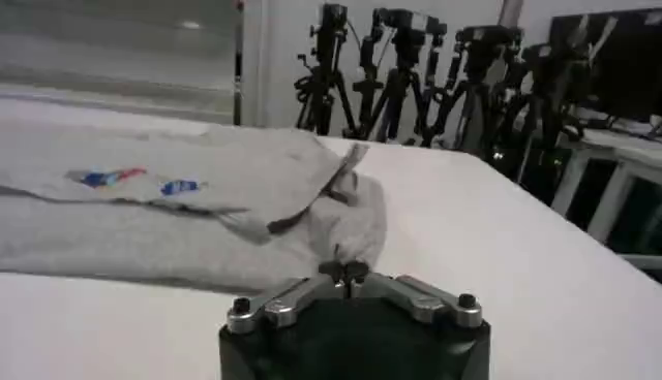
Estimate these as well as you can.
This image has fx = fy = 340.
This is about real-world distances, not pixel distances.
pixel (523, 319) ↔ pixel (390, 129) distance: 1.028 m.
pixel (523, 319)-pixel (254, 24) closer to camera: Pixel (523, 319).
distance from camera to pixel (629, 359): 0.209 m.
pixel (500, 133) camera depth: 1.199 m.
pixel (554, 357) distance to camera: 0.202 m.
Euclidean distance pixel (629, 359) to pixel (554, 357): 0.051 m.
